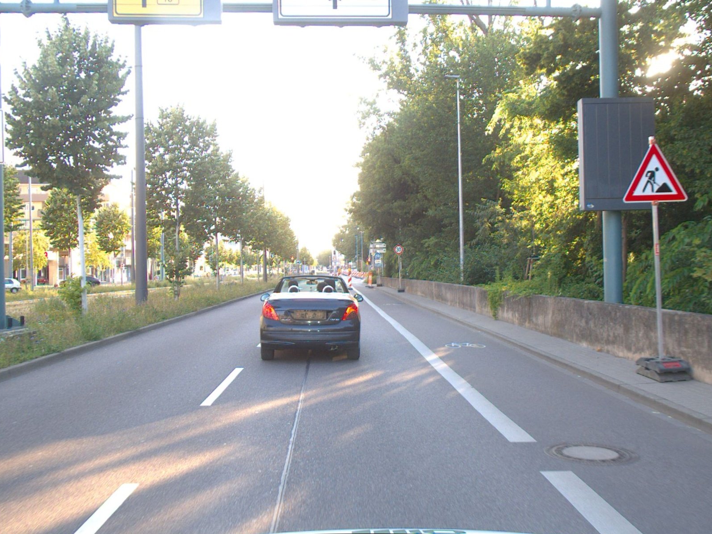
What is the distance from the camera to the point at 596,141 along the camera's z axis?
41.5 ft

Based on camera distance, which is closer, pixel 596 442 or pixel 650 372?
pixel 596 442

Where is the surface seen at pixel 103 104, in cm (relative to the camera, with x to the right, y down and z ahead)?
(-584, -358, 1674)

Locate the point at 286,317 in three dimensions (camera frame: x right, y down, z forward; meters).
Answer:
(-1.10, 0.75, 11.33)

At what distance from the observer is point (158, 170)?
86.2 feet

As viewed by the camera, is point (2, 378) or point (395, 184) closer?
point (2, 378)

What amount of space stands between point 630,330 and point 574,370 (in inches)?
44.3

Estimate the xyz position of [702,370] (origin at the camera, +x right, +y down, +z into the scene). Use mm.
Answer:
(4312, 1220, 8862)

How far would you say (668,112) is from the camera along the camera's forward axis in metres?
14.4

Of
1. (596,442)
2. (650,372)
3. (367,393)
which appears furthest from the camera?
(650,372)

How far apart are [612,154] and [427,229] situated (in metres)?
29.0

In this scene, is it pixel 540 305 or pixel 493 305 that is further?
pixel 493 305

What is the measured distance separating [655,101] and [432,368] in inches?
316

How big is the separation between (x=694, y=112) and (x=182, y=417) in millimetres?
10954

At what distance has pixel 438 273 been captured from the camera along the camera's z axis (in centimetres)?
3344

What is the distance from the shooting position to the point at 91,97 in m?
16.5

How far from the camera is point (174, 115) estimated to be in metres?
26.7

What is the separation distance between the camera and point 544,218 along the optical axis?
66.3ft

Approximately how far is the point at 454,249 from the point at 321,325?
21.8m

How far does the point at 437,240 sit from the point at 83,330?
2665 centimetres

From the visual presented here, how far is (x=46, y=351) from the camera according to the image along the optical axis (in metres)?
12.2

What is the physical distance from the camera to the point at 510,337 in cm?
1498

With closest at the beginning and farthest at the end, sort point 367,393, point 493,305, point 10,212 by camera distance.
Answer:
1. point 367,393
2. point 493,305
3. point 10,212
